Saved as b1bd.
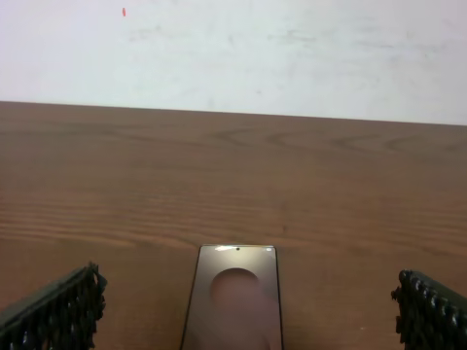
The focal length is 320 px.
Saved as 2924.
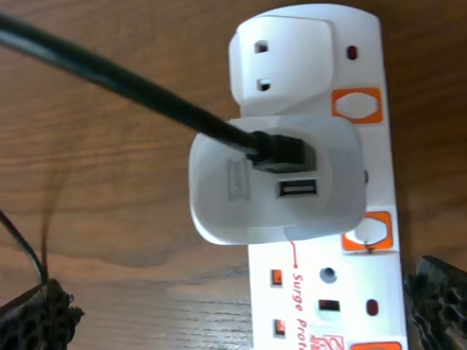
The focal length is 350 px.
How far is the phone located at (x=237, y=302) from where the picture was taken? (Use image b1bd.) 0.272 m
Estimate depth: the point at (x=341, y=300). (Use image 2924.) 0.148 m
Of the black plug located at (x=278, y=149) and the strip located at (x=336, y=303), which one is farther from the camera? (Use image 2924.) The strip
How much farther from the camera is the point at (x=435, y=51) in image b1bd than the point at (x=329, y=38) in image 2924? 0.371 m
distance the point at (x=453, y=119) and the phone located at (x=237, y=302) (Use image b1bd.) 0.577 m
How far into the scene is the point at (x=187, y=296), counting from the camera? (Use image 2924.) 0.197 m
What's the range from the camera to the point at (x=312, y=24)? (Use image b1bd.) 0.515 m
